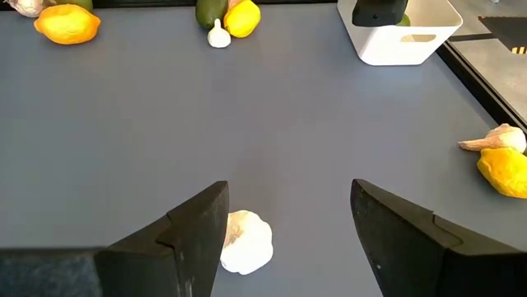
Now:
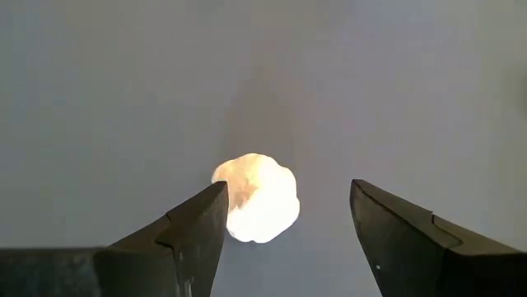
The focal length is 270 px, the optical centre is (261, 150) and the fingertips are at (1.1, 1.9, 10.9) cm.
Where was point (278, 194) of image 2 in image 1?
[258, 239]
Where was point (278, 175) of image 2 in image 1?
[260, 226]
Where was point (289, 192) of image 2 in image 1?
[266, 239]
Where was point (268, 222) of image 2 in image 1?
[252, 256]
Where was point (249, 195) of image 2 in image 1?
[239, 235]
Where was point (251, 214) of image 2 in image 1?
[239, 251]
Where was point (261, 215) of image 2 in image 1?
[248, 251]
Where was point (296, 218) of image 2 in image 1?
[270, 258]
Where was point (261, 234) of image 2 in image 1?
[245, 267]
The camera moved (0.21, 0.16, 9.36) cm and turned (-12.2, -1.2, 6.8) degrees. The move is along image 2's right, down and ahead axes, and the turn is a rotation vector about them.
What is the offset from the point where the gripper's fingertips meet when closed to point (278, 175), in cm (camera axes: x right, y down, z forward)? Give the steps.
Match in image 1: (260, 226)
Lens distortion: small
With the camera's turn undone = (260, 226) rotated by (12.2, 1.2, -6.8) degrees = (271, 166)
Shift in y = 166 - 175 = -9 px, too small to triangulate
Depth by eye ~ 17.0 cm
Right of the camera = (x - centre x) * depth / focal length = (278 - 261) * 17.0 / 270 = 1.1 cm
Down from the camera = (y - centre y) * depth / focal length = (175 - 150) * 17.0 / 270 = 1.6 cm
Offset = (right, down, depth) - fingertips = (1.1, 1.6, 17.0) - (1.1, 1.9, 10.9) = (0.0, -0.3, 6.1) cm
Is that point where the fingertips would close? no
